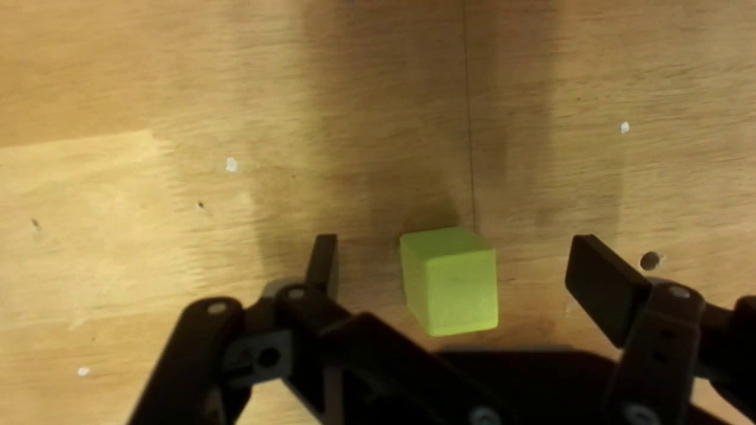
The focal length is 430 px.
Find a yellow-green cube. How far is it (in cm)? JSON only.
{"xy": [453, 287], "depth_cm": 16.1}
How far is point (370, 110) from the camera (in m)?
0.170
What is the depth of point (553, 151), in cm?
17.9
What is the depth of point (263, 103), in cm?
16.6
